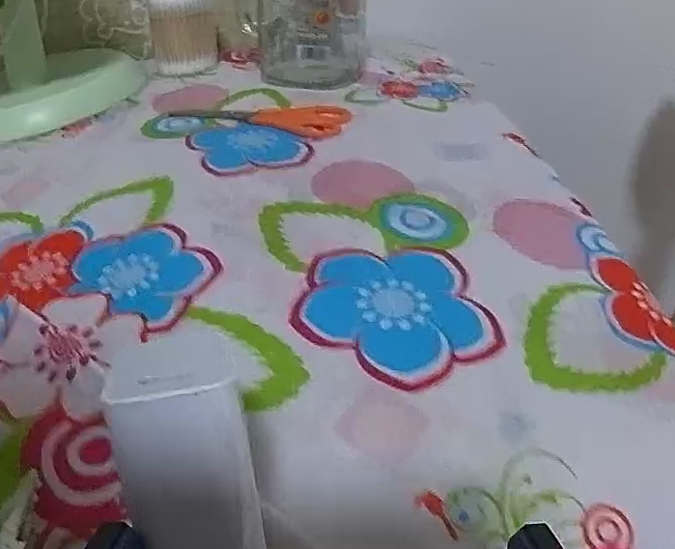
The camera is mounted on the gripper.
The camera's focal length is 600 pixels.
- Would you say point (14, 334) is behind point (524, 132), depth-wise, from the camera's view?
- Nope
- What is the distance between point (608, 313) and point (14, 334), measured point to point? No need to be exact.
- About 249 mm.
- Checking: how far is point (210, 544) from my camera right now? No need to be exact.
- Estimated at 112 mm.
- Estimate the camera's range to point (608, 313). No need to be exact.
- Close to 236 mm.
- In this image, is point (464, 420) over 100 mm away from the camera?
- Yep
